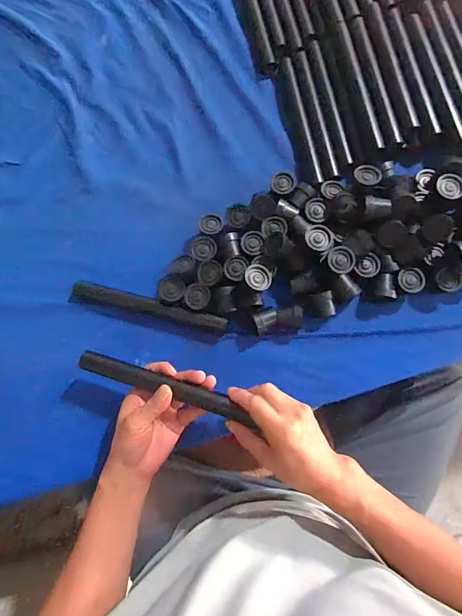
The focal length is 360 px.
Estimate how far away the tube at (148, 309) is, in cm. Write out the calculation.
Edges: (71, 290), (227, 324)
Real size ≈ 22.1 cm
Size in the image = √((227 − 71)² + (324 − 290)²) = 160 px
Depth = focal length × real size ÷ size in the image = 360 × 22.1 ÷ 160 = 49.7 cm
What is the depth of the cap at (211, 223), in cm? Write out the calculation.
Edges: (198, 224), (224, 224)
Real size ≈ 3.7 cm
Size in the image = 224 − 198 = 26 px
Depth = focal length × real size ÷ size in the image = 360 × 3.7 ÷ 26 = 51.2 cm
